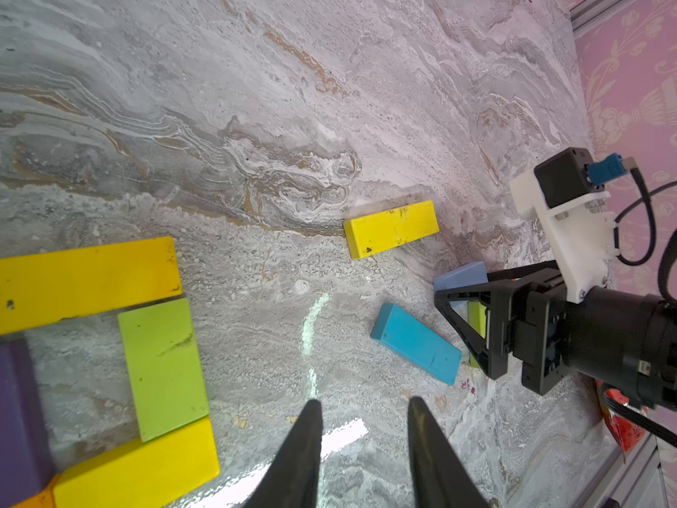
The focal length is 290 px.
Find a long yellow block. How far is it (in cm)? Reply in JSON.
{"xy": [381, 231], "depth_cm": 22.7}
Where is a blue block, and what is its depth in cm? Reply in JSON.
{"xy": [401, 332], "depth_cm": 22.6}
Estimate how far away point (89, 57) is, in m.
0.153
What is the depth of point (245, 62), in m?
0.197
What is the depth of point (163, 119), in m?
0.168
